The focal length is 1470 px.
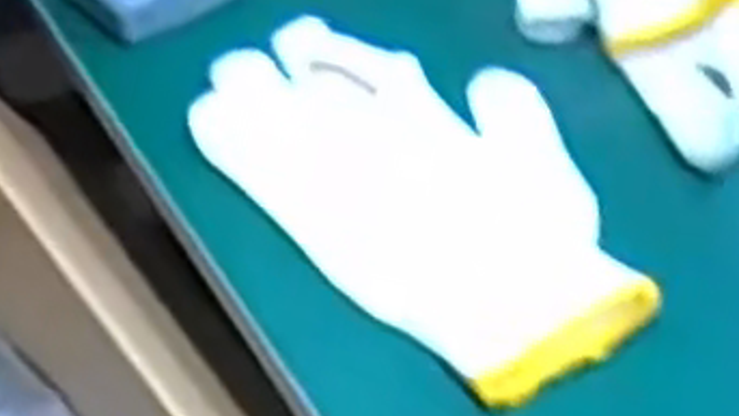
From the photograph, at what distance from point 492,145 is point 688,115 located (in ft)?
0.277

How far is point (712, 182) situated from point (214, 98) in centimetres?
21.8

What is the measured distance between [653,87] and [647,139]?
0.092ft

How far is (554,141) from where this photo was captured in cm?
63.3

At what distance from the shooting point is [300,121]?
646mm

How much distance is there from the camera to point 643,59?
25.85 inches

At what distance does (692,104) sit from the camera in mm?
636

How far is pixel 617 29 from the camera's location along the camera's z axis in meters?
0.666

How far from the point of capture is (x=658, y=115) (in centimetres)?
63.9

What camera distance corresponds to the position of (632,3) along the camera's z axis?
672 millimetres

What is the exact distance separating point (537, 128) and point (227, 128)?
5.32 inches

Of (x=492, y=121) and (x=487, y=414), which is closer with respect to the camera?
(x=487, y=414)

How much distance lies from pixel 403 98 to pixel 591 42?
0.098 metres

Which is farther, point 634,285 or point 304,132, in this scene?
point 304,132

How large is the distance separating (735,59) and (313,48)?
18.6 centimetres

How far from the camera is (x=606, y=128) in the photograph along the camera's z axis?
0.638 meters

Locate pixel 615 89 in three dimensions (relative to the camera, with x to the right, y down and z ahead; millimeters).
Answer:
(108, -52, 651)

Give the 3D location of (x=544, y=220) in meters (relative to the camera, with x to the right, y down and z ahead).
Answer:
(0.072, 0.005, 0.609)

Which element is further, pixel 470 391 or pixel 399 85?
pixel 399 85

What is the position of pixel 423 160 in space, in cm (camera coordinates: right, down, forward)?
(2.3, -2.1, 63.5)

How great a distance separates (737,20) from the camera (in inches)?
25.82
